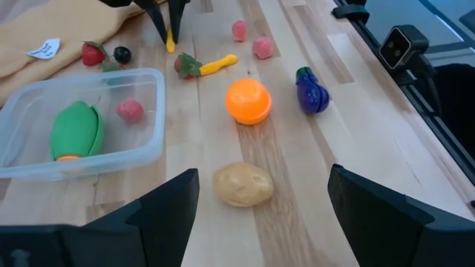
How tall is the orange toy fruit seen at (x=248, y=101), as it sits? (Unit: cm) 4.5
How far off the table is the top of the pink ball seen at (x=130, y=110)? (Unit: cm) 2.7
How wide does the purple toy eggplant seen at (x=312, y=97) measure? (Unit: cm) 3.0
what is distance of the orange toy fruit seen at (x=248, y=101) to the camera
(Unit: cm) 27.0
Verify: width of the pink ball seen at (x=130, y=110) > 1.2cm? yes
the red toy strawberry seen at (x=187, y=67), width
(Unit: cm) 3.7
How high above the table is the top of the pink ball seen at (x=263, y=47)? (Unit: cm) 2.4
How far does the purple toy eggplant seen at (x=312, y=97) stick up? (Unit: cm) 3.4
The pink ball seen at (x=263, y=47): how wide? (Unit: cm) 3.1
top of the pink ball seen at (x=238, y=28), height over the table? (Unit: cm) 2.6
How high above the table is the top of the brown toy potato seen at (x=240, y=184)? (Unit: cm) 3.5
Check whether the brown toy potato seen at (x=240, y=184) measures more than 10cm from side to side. no
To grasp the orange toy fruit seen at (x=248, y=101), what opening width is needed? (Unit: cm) 5.5
